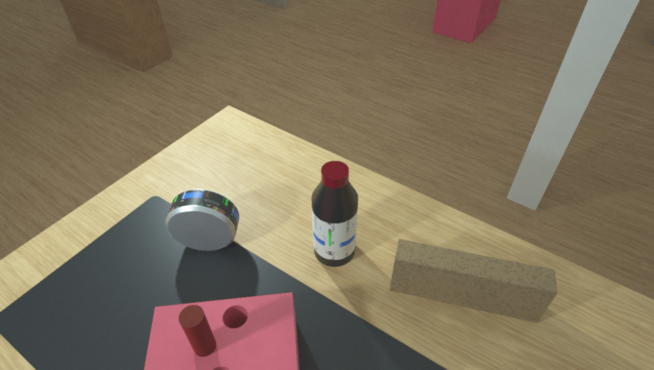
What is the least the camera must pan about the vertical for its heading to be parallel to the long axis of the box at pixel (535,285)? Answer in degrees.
75 deg.
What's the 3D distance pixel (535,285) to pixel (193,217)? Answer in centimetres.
38.2 cm.
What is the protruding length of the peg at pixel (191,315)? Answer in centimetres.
5.7 cm.
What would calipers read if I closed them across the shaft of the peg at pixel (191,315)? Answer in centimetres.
2.1 cm.
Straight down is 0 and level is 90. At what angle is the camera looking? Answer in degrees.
45 deg.
